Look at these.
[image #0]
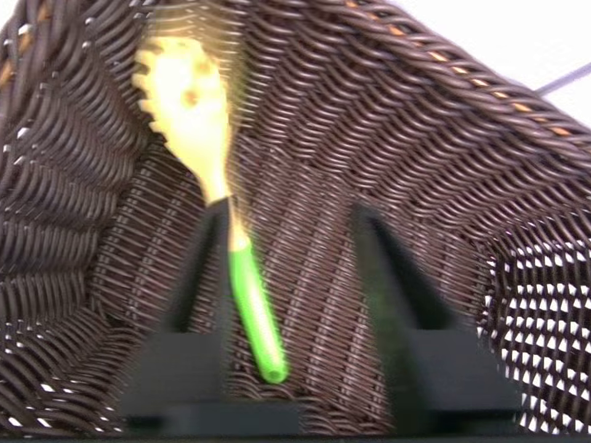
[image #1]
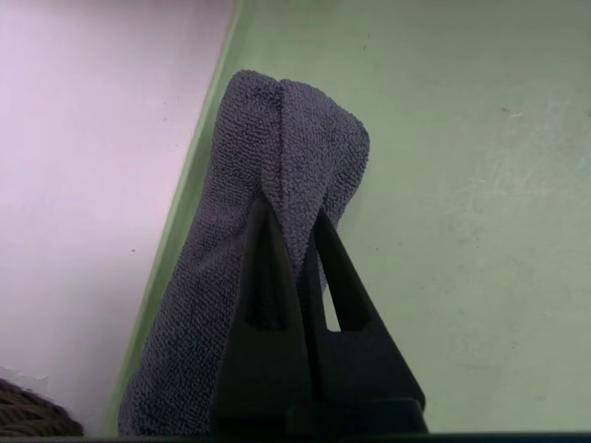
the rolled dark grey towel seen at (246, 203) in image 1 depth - 13.1 cm
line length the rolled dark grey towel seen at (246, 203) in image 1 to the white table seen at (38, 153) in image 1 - 14.1 cm
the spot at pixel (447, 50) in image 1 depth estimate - 17.6 cm
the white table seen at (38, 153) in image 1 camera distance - 19.8 cm
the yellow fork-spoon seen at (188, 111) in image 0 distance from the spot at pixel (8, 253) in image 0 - 9.4 cm
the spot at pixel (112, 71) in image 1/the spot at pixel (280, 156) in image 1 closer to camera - the spot at pixel (280, 156) in image 1
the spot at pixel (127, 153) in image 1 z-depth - 19.3 cm
